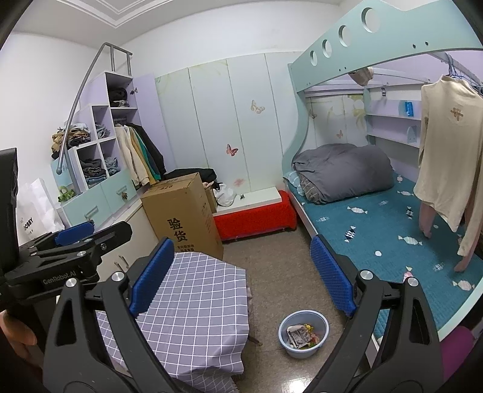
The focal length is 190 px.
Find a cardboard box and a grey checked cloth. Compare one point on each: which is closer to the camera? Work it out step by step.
Cardboard box: pixel (210, 195), depth: about 172.8 cm
Grey checked cloth: pixel (193, 325), depth: about 40.6 cm
Compare the depths: 40.6 < 172.8
Closer: grey checked cloth
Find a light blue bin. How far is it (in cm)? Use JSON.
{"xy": [314, 318], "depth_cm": 73.3}
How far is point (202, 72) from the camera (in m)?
1.602
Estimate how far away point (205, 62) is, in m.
1.572
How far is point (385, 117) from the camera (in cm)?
144.0
